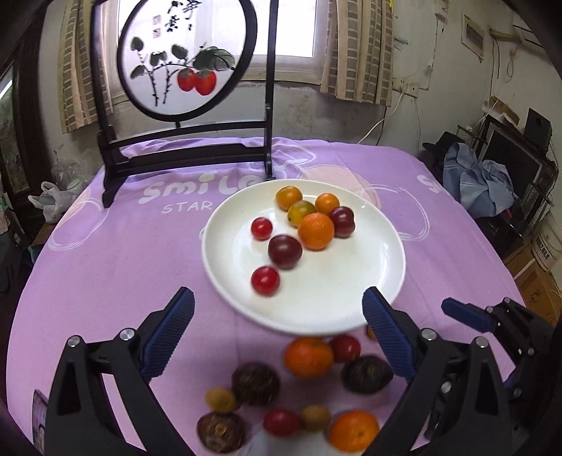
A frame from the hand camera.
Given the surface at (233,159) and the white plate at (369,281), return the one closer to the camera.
That would be the white plate at (369,281).
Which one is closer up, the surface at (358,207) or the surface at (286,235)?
The surface at (286,235) is the nearer one.
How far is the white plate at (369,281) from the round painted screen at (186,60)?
About 0.431 metres.
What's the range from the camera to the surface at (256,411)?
I'd estimate 0.143 metres.
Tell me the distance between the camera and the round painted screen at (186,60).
That's 0.247 metres.
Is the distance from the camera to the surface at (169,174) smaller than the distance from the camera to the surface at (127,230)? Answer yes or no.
no
